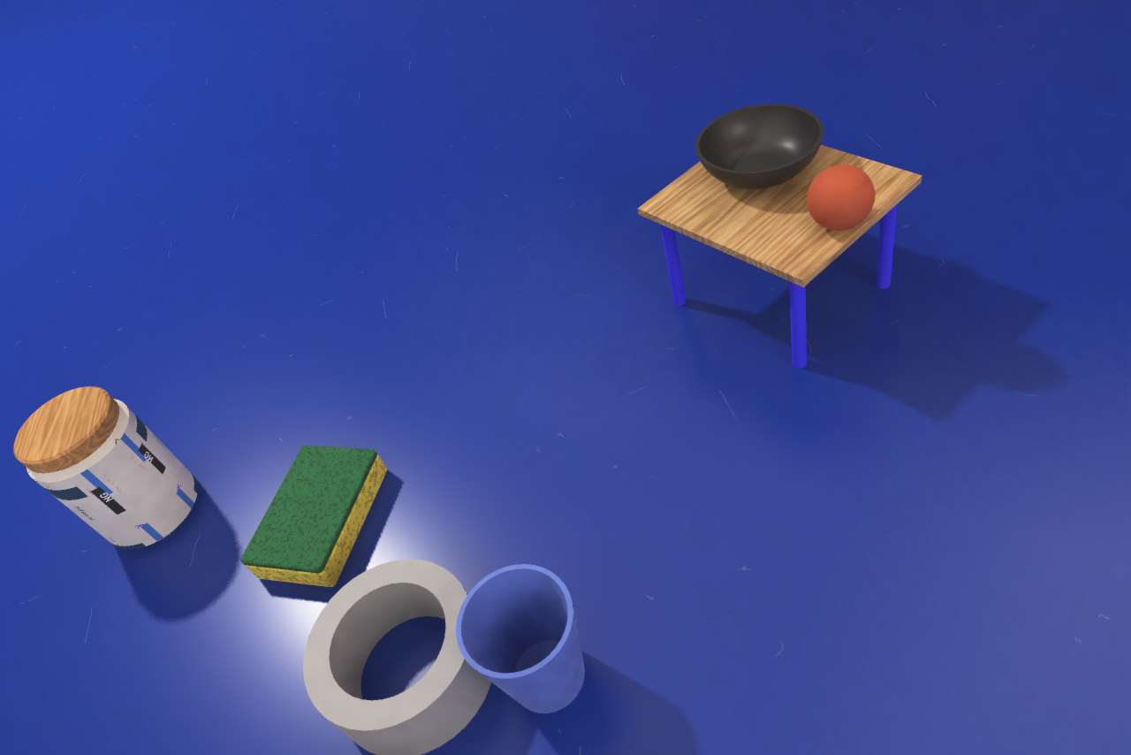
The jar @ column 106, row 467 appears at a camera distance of 0.589 meters.
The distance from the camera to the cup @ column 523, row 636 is 0.503 meters.
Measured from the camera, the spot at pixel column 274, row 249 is 0.926 meters away.
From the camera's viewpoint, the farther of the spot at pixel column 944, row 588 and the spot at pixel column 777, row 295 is the spot at pixel column 777, row 295.
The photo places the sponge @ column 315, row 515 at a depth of 0.597 meters.
